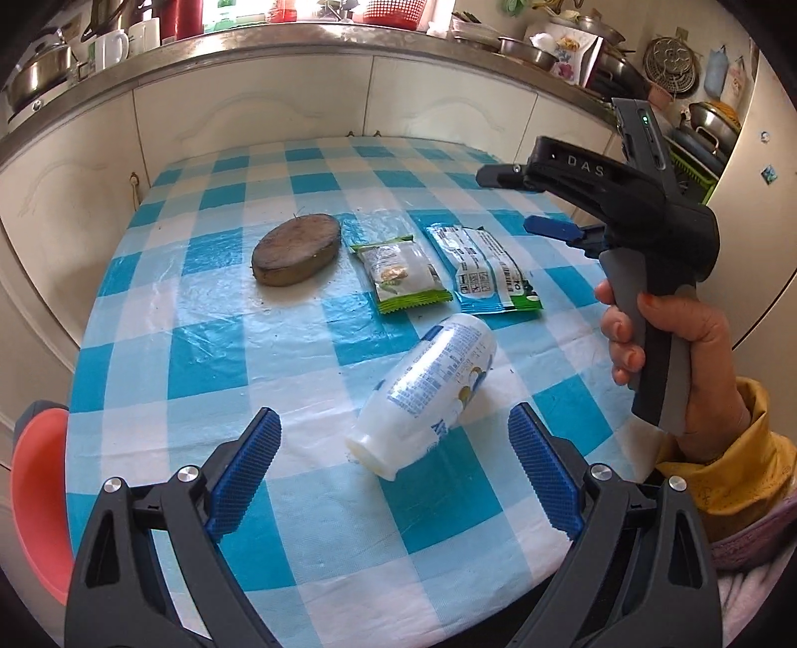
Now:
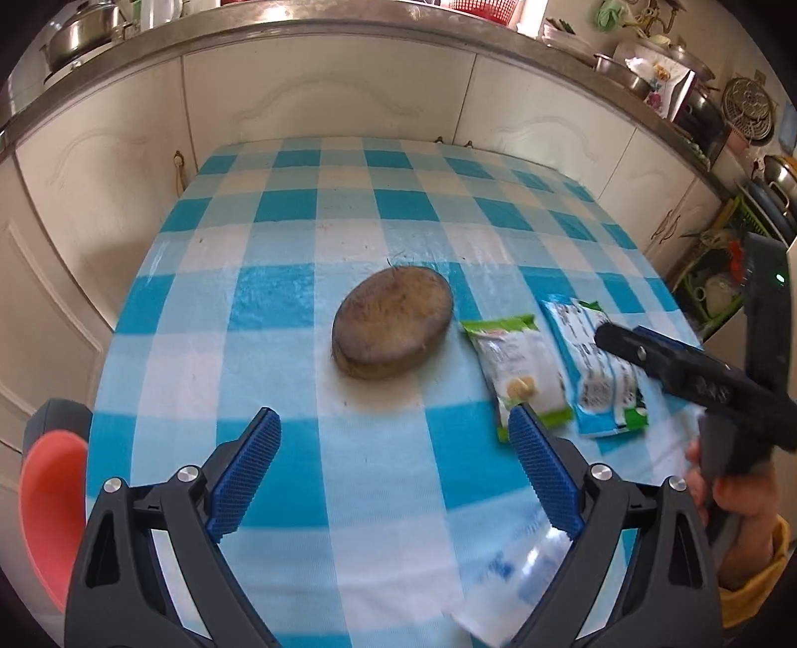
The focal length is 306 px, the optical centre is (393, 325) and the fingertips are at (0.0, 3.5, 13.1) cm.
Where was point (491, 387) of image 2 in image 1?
[371, 278]
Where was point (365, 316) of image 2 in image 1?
[274, 245]
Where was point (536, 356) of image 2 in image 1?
[407, 253]
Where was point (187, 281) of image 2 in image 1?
[151, 253]
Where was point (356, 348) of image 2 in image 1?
[266, 261]
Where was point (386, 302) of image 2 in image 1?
[290, 236]
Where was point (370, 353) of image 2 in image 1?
[276, 263]
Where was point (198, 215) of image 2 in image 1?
[155, 213]
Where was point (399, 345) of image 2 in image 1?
[296, 256]
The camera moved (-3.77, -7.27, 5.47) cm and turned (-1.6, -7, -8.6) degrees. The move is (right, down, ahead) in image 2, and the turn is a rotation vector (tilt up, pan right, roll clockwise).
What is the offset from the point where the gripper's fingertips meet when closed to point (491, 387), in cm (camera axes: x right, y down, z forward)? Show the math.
Same point in image 1: (371, 278)
Lens distortion: small
With the camera's turn undone = (371, 278) rotated by (1.6, 7, 8.6) degrees = (416, 269)
Parallax in y = 269 - 387 = -118 px
Pixels from centre = 269 - 325 = -56 px
Depth = (focal length * move down - pixels from centre * move ahead) / parallax = (306 * (-7.27) - (-56) * 5.47) / (-118) = (-2224.62 - (-306.32)) / (-118) = -1918.3 / (-118) = 16.3 cm
Right of the camera: about 5.4 cm
Down from the camera: about 3.4 cm
Offset = (right, down, depth) - fingertips = (5.4, 3.4, 16.3) - (0.0, 3.5, 13.1) = (5.4, -0.1, 3.2) cm
Between the fingers? no
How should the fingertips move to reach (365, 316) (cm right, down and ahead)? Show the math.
Same point in image 1: (274, 245)
Lens distortion: too large to triangulate
Estimated depth: about 16.7 cm
Right of the camera = (x - centre x) * depth / focal length = (365 - 393) * 16.7 / 306 = -1.5 cm
Down from the camera = (y - centre y) * depth / focal length = (316 - 325) * 16.7 / 306 = -0.5 cm
Offset = (right, down, depth) - fingertips = (-1.5, -0.5, 16.7) - (0.0, 3.5, 13.1) = (-1.5, -4.0, 3.6) cm
Between the fingers? no
